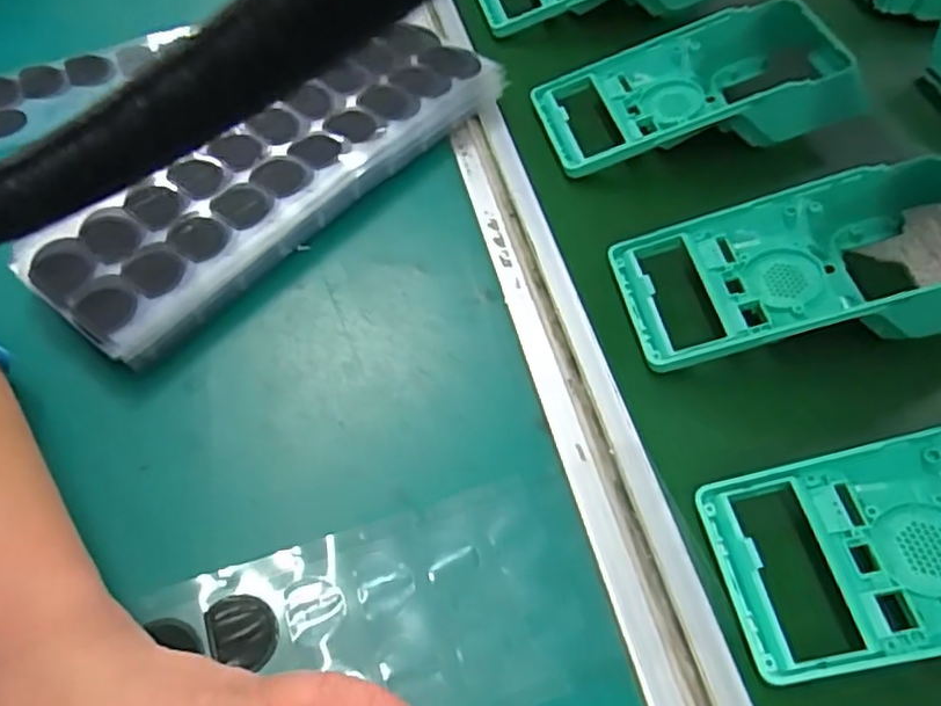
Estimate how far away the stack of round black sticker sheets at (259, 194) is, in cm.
40.1
